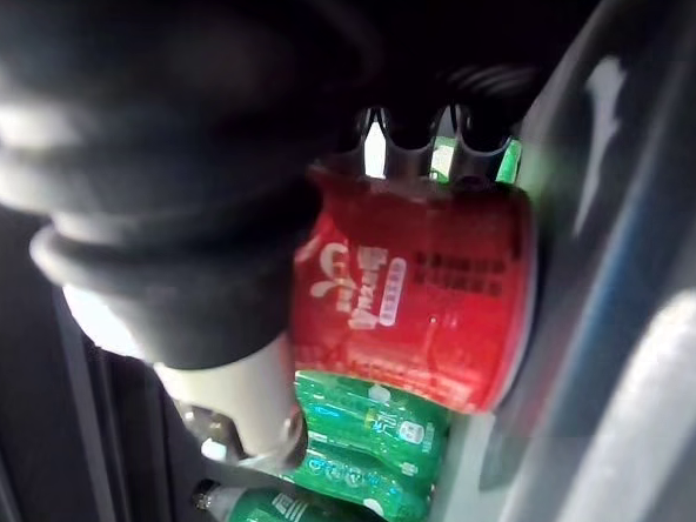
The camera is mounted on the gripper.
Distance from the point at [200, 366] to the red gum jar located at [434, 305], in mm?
54 millimetres

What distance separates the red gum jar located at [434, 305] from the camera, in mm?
86 millimetres

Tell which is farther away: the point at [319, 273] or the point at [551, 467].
the point at [319, 273]

